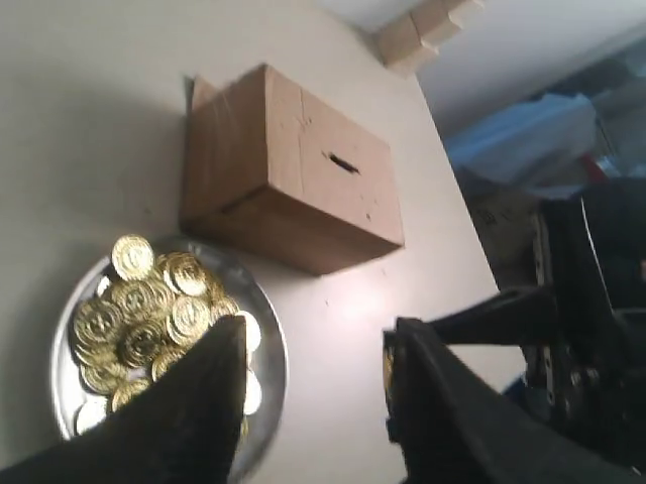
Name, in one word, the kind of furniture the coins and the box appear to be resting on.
Table

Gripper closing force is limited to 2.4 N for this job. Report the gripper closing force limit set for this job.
The gripper closing force is limited to 2.4 N.

Estimate how far from the lens the plate seen at (271, 344) is. A rough figure will do.
17 inches

how far away is the point at (58, 397) from the camera in this shot
A rough figure will do.
11 inches

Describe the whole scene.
A round metallic dish full of gold-coloured coins sits on a pale surface, next to a brown box with a dark slot in it. Dark gripper fingers reach in from the lower right, and more brown box-like shapes are visible near the top. The background at the right is dark and cluttered.

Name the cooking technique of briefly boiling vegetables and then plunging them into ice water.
Blanching

If I'm looking through this camera, how far away is the point at (100, 193)? A rough figure will do.
15 inches

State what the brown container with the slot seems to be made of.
Cardboard or wood

What depth would a depth sensor at the camera report for the box seen at (294, 162)? A rough figure will do.
16 inches

